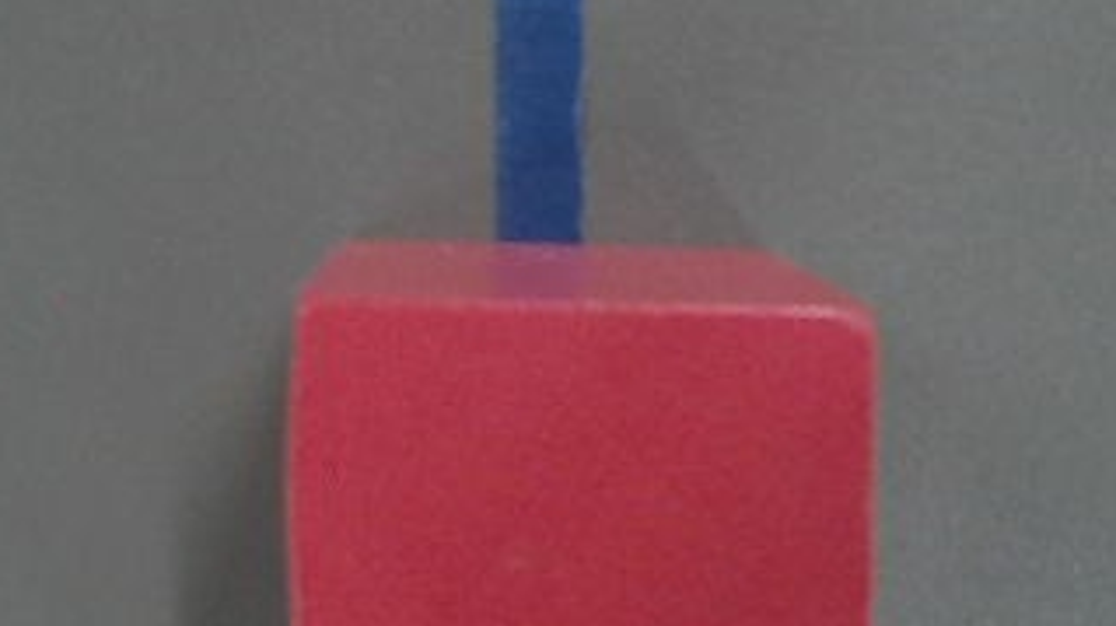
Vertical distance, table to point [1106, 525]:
0.0 cm.
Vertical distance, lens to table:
18.5 cm.
